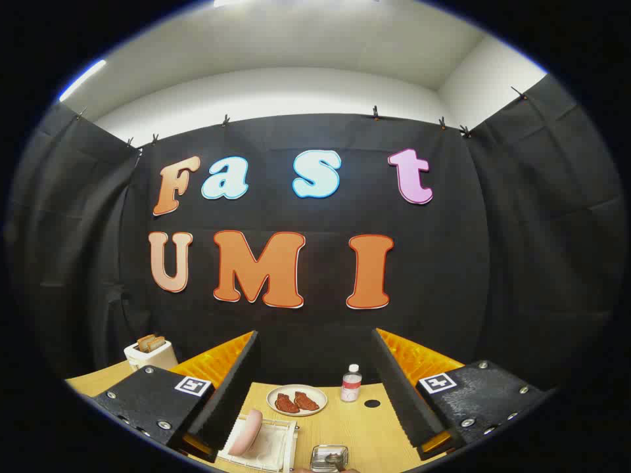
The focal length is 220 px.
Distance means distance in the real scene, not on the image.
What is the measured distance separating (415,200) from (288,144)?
578 mm

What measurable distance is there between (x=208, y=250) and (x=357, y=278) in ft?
1.89

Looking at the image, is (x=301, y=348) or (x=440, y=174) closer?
(x=301, y=348)

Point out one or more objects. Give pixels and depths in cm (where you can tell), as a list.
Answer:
- small bottle (351, 385): 47.7 cm
- white dish rack (275, 450)
- pink plate (246, 433)
- small metal basket (329, 458)
- wooden table (361, 427)

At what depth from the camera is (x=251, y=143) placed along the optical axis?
857 millimetres

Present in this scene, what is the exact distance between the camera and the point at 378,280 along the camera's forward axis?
70.0cm

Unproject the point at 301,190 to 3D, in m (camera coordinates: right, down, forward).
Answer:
(-0.053, -0.200, 0.790)

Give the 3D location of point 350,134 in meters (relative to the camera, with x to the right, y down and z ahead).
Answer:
(0.150, -0.514, 0.837)

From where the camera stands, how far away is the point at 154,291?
0.76m

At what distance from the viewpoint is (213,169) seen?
2.764ft

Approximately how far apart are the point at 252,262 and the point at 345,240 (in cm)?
34.2

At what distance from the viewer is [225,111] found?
3.189 feet

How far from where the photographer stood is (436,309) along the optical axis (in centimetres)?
65.9

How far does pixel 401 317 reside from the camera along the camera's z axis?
667mm

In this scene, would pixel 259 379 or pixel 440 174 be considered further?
pixel 440 174

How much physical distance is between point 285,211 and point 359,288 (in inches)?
16.04

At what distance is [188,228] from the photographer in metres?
0.79
